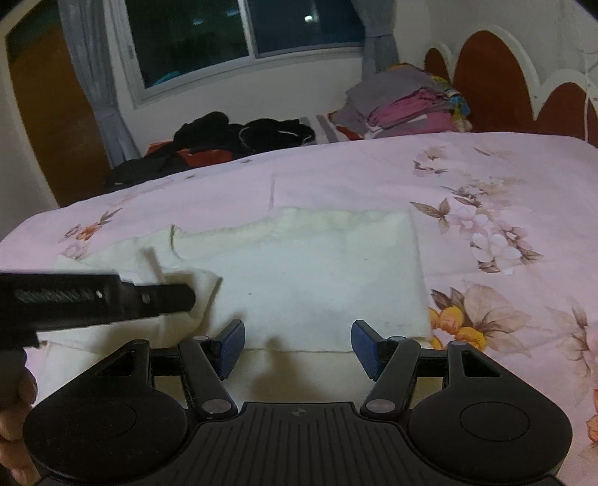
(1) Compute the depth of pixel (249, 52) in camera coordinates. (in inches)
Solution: 57.3in
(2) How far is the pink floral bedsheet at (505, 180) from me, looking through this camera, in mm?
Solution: 321mm
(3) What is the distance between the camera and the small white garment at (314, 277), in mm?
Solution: 238mm
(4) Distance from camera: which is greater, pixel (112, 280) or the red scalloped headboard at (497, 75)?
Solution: the red scalloped headboard at (497, 75)
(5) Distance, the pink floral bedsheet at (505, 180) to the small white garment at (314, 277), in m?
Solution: 0.335m
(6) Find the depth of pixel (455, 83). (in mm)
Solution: 1151mm
